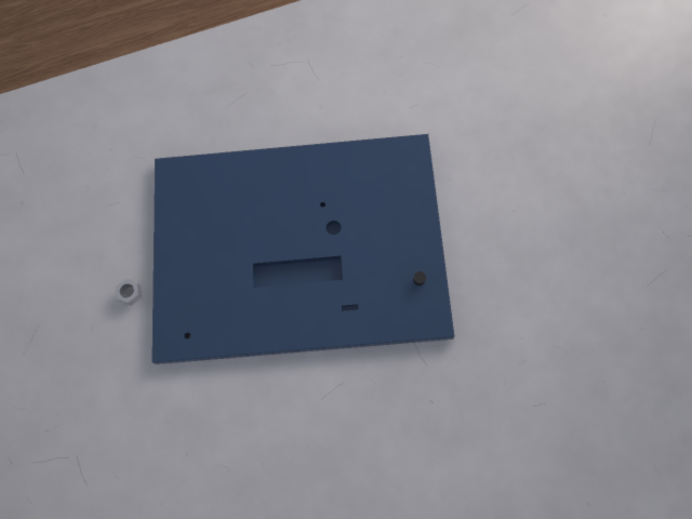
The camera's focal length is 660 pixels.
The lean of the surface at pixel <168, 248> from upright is 90°.
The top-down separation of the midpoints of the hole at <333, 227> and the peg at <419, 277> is 7.5 centimeters.
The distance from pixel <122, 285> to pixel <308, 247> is 14.0 centimeters.
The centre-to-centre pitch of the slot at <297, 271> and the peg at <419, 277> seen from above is 8.9 centimeters.
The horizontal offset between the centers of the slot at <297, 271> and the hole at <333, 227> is 4.3 centimeters.
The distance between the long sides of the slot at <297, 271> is 1.8 centimeters.
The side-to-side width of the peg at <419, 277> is 0.9 centimeters.
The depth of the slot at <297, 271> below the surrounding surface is 0.8 centimeters.
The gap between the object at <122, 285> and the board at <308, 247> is 1.1 centimeters.
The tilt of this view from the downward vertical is 18°.
